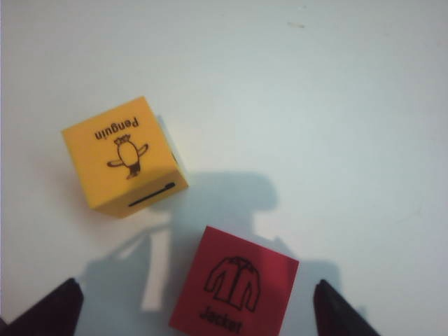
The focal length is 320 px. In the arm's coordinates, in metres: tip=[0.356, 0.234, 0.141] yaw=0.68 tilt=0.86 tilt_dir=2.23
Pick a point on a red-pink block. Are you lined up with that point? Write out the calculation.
Red-pink block: pixel (236, 290)
Where the gripper would land, going straight down: (207, 281)
Error right in the image ≈ 0.015 m
Error up in the image ≈ -0.004 m
Image right, in the arm's axes = (cos(yaw), sin(yaw)) = (cos(0.68), sin(0.68)) = (0.778, 0.629)
Image up, in the arm's axes = (-sin(yaw), cos(yaw)) = (-0.629, 0.778)
Move = error right * image right + error up * image up = 0.015 * (0.778, 0.629) + (-0.004) * (-0.629, 0.778) = (0.014, 0.006) m
Target = tip + move = (0.356, 0.234) + (0.014, 0.006) = (0.370, 0.240) m
Distance to move = sqrt(0.014^2 + 0.006^2) = 0.015 m
Lined up (within 0.02 m)? 0.015 < 0.02, so yes
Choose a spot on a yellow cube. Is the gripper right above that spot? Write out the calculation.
Yellow cube: pixel (127, 166)
Where the gripper would land, going straight down: (207, 281)
Error right in the image ≈ -0.047 m
Error up in the image ≈ 0.058 m
Image right, in the arm's axes = (cos(yaw), sin(yaw)) = (cos(0.68), sin(0.68)) = (0.778, 0.629)
Image up, in the arm's axes = (-sin(yaw), cos(yaw)) = (-0.629, 0.778)
Move = error right * image right + error up * image up = -0.047 * (0.778, 0.629) + 0.058 * (-0.629, 0.778) = (-0.073, 0.016) m
Target = tip + move = (0.356, 0.234) + (-0.073, 0.016) = (0.283, 0.250) m
Distance to move = sqrt((-0.073)^2 + 0.016^2) = 0.075 m
Lined up (within 0.02 m)? 0.075 >= 0.02, so no
